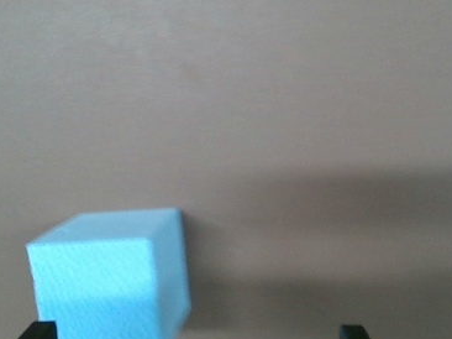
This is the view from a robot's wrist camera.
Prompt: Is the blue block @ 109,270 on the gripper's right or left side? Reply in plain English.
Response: To reach the blue block @ 109,270, the hand has to go left.

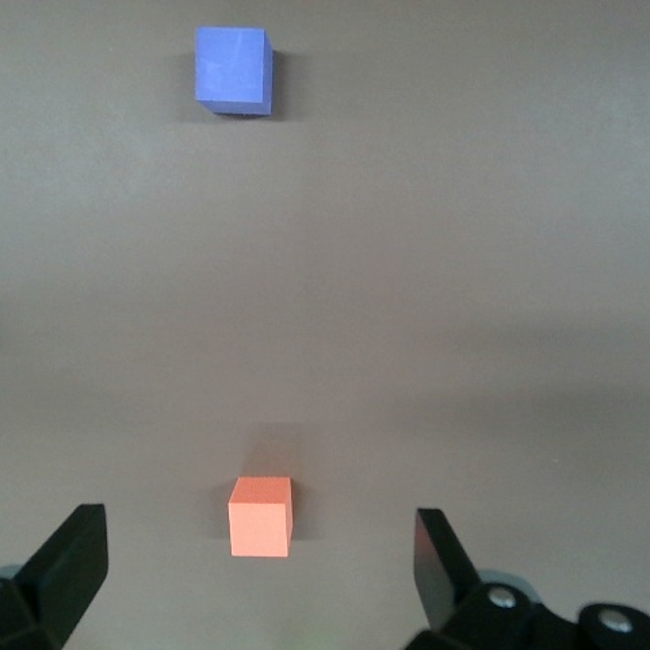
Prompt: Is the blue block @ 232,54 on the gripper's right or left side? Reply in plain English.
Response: To reach the blue block @ 232,54, the hand has to go left.

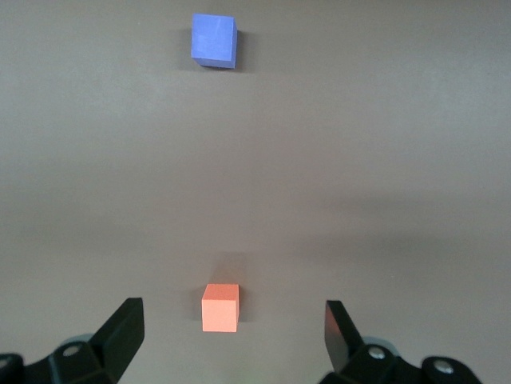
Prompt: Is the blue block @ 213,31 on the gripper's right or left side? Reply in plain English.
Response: To reach the blue block @ 213,31, the hand has to go left.

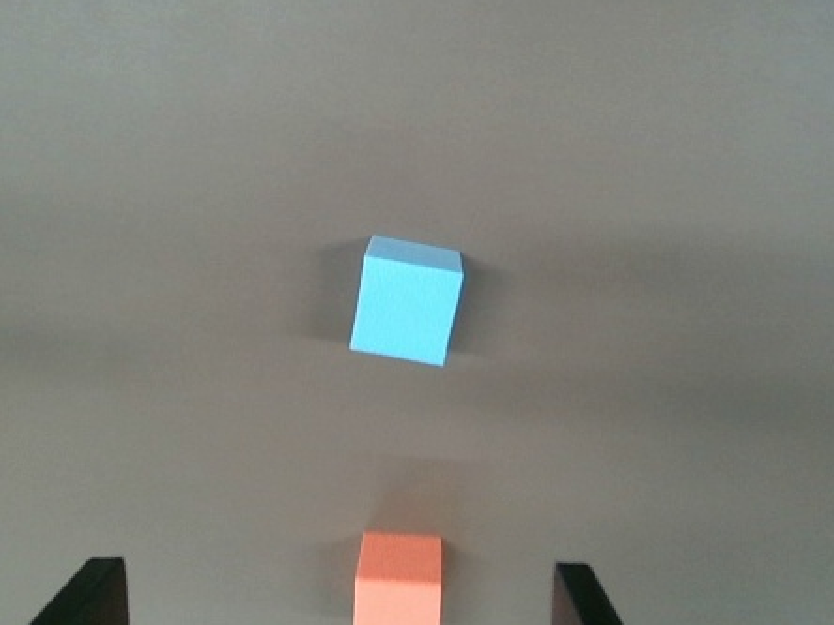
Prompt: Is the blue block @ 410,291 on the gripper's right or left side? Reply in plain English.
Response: To reach the blue block @ 410,291, the hand has to go right.

